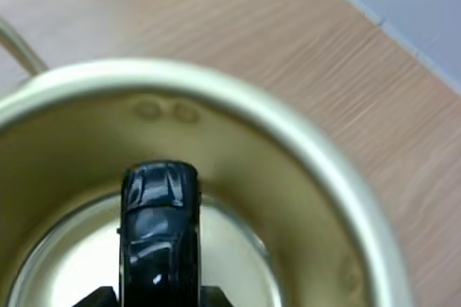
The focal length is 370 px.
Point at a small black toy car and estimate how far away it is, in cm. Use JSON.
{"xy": [159, 281], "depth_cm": 10.6}
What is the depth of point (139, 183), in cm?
11.3
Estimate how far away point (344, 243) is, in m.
0.112
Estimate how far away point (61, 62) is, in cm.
22.2
